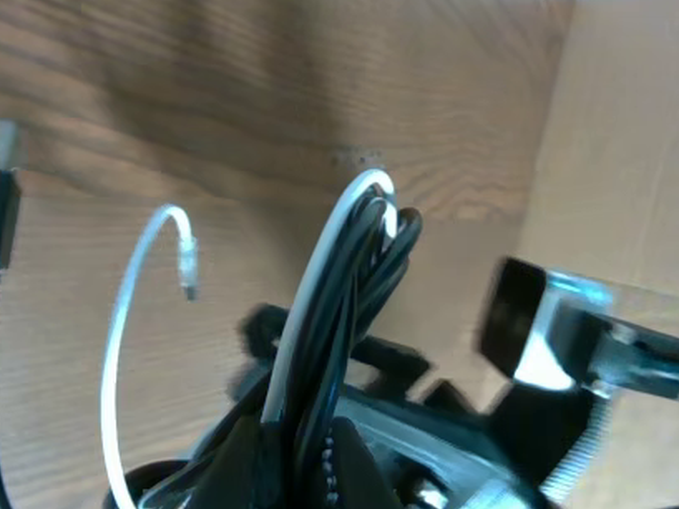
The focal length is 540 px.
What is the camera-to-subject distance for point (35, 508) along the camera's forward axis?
28.0 centimetres

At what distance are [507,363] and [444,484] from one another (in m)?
0.060

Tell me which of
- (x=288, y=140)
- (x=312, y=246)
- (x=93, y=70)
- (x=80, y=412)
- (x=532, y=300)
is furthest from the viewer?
(x=312, y=246)

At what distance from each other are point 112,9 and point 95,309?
0.505 feet

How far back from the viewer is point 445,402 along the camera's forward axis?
213mm

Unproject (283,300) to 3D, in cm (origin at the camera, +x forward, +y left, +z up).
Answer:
(41.9, 4.5, -3.6)

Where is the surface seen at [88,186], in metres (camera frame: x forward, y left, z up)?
(0.264, 0.128, 0.035)

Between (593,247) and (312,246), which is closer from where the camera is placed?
(312,246)

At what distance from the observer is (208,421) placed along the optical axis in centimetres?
38.0

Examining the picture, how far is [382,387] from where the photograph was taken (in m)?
0.233

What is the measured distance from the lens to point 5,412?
0.255 meters

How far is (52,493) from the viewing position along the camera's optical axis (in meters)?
0.287

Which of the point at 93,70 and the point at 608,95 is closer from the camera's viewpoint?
the point at 93,70

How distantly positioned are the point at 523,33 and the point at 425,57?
25.8 centimetres

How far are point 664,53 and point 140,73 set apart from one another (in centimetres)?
75.8

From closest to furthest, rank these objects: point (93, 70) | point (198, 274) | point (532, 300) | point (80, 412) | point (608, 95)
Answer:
1. point (532, 300)
2. point (93, 70)
3. point (80, 412)
4. point (198, 274)
5. point (608, 95)

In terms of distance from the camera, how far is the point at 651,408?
0.789 metres

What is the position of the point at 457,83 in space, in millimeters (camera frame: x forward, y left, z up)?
(578, -122, 180)

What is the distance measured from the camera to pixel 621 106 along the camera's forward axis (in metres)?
0.798

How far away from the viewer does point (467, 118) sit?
0.619 meters

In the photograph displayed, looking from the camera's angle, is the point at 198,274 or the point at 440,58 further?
the point at 440,58

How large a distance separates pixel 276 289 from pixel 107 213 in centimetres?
15.9

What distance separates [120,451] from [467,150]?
1.606 feet
